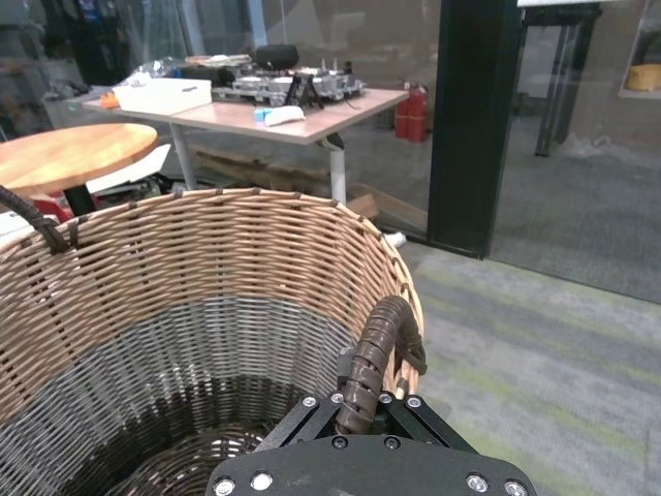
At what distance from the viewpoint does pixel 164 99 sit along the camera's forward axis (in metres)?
1.65

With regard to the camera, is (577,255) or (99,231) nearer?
(99,231)

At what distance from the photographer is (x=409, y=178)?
6.843 ft

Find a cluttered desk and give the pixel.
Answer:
(257, 107)

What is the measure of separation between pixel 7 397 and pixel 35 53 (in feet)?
14.31

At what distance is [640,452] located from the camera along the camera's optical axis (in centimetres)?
110.9

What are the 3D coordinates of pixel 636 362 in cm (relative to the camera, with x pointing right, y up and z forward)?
(103.3, -37.7, 136.0)

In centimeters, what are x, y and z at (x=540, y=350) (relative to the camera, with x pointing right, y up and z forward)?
(74.4, -35.6, 143.2)

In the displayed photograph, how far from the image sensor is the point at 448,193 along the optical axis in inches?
72.67

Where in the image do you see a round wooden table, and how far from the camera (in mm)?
[73,155], 1216 mm

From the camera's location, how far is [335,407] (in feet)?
0.48

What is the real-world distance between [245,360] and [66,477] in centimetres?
18.5

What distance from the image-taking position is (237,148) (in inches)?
108.27

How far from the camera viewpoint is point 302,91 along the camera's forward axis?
1446 millimetres

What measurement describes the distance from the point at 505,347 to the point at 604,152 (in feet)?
2.61

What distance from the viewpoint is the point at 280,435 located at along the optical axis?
0.453 feet

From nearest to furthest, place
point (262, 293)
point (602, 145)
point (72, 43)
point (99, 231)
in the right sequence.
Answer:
point (99, 231)
point (262, 293)
point (602, 145)
point (72, 43)

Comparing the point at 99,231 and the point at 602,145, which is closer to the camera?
the point at 99,231

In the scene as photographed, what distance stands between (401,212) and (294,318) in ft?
6.18
